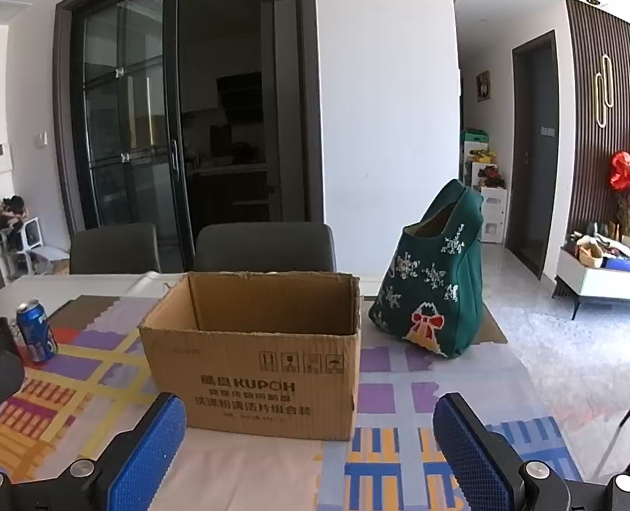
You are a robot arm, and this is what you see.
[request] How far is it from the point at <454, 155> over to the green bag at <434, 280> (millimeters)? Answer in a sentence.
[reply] Going straight from the point at <454, 155> to the green bag at <434, 280> covers 1133 mm.
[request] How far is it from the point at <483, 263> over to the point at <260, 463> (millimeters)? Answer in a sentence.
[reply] Going straight from the point at <483, 263> to the point at <260, 463> covers 3019 mm.
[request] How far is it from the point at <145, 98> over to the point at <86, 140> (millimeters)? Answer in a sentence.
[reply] Going straight from the point at <145, 98> to the point at <86, 140> covers 472 mm.
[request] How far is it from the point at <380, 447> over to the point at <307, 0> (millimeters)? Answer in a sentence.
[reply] Going straight from the point at <380, 447> to the point at <307, 0> covers 1619 mm.
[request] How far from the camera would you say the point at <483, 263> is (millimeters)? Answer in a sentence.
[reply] Looking through the camera, the point at <483, 263> is about 2908 mm away.
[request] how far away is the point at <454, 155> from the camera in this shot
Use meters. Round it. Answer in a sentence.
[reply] The camera sees the point at <454, 155> at a depth of 1.42 m.
